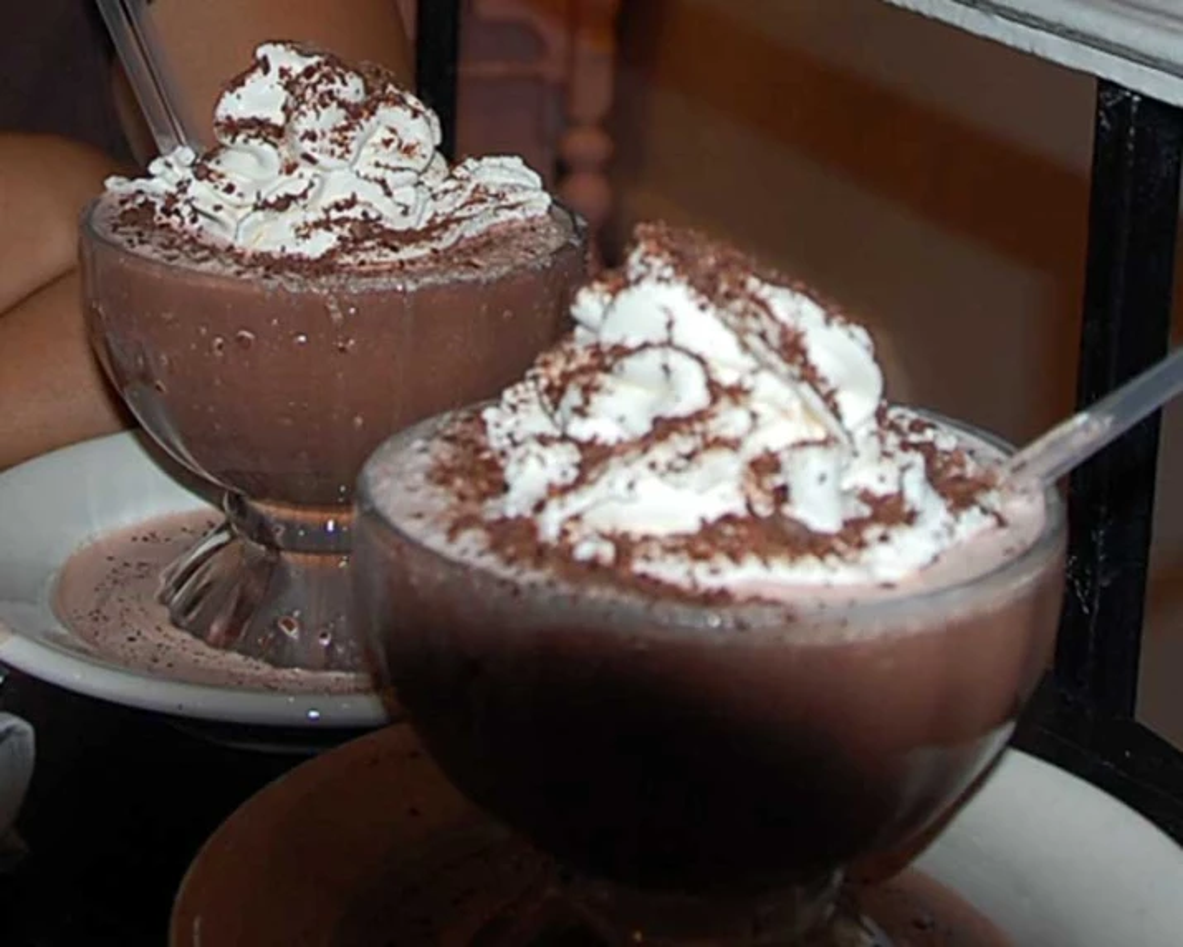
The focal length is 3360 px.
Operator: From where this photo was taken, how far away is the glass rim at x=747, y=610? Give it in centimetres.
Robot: 59.8 cm or so.
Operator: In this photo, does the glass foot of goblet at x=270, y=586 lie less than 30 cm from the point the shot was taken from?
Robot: No
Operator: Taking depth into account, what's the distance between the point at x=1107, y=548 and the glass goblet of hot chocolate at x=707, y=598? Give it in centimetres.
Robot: About 20.6 cm, straight-line.
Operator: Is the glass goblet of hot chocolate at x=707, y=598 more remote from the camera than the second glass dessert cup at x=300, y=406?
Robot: No
